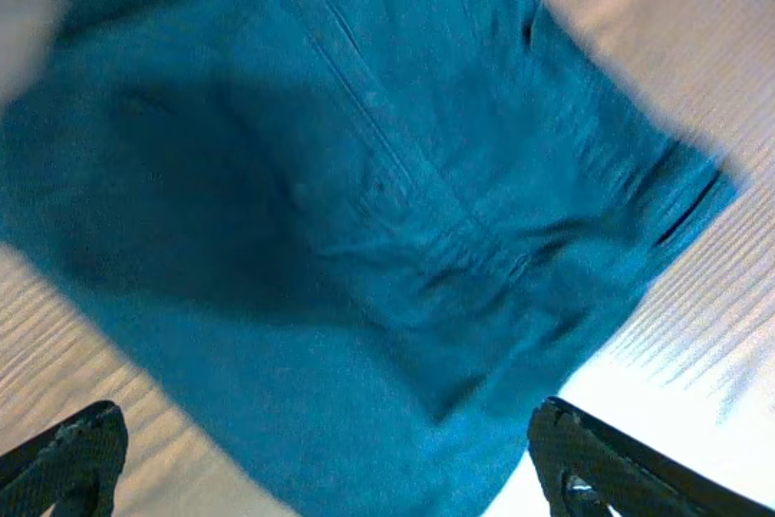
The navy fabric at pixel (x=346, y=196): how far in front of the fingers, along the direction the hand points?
Something like 16.6 centimetres.
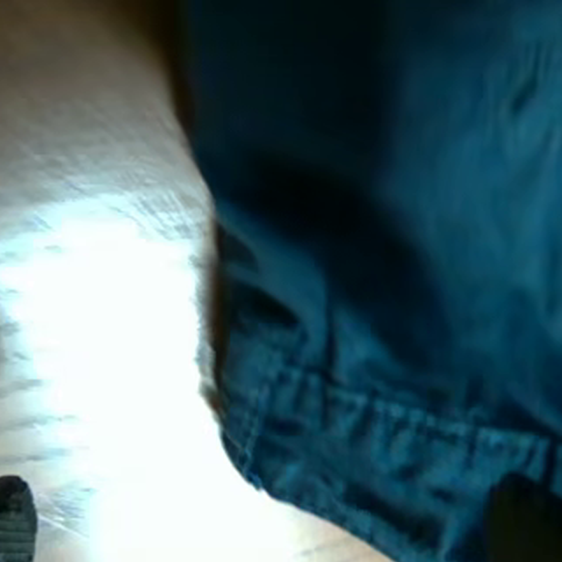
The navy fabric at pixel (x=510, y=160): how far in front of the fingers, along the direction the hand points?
Something like 4.2 centimetres.
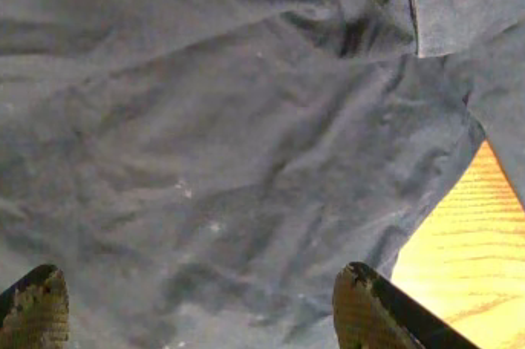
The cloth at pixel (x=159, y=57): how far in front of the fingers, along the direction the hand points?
Something like 13.6 centimetres.
